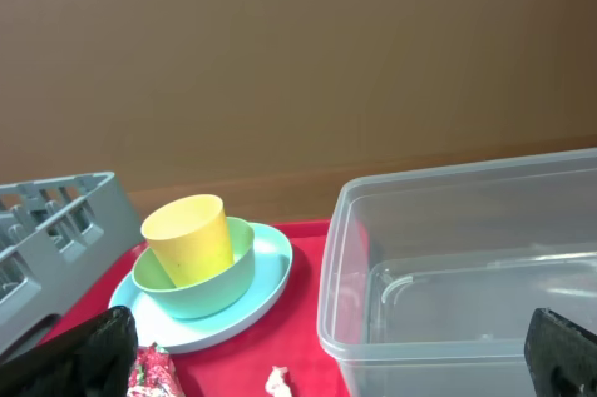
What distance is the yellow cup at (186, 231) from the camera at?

The yellow cup at (186, 231) sits about 13.9 inches away.

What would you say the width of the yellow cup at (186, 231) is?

Something like 2.5 inches.

